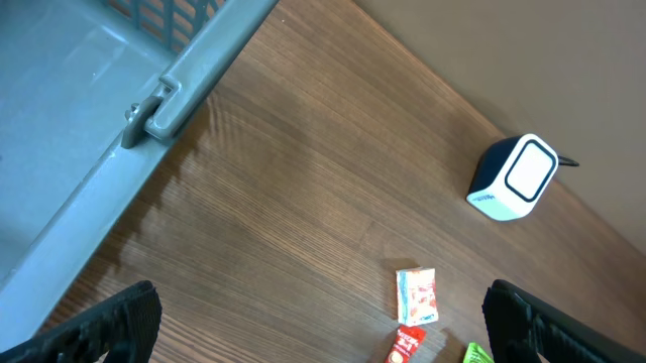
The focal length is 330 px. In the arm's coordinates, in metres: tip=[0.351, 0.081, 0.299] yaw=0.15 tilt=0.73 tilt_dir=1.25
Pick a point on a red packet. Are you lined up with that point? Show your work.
Red packet: pixel (411, 336)
Where the gripper would land if lowered straight down: (221, 253)
Error right in the picture ≈ 0.257 m
Error up in the picture ≈ -0.112 m
Picture right, in the arm's axes = (cos(yaw), sin(yaw)) = (cos(0.15), sin(0.15)) = (0.989, 0.149)
Picture up, in the arm's axes = (-sin(yaw), cos(yaw)) = (-0.149, 0.989)
Move = error right · picture right + error up · picture up = 0.257 · (0.989, 0.149) + (-0.112) · (-0.149, 0.989) = (0.271, -0.072) m
Target = tip + move = (0.351, 0.081) + (0.271, -0.072) = (0.622, 0.009) m
Length of the move = √(0.271² + (-0.072)²) = 0.280 m
Lined up (within 0.02 m)? 0.280 ≥ 0.02, so no
